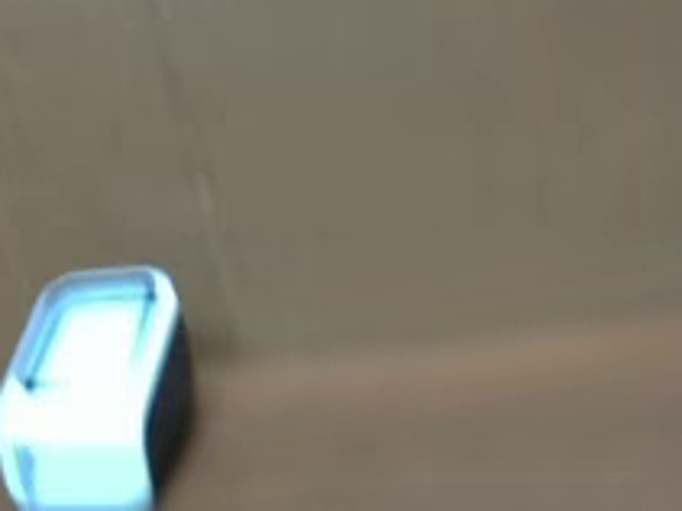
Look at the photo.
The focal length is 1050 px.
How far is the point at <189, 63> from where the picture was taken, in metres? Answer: 0.640 metres
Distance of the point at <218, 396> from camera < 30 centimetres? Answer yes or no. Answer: no
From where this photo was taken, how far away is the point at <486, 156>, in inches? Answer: 25.4 inches
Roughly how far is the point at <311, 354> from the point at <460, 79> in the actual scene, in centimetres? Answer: 20.5 centimetres
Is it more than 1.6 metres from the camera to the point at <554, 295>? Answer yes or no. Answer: no
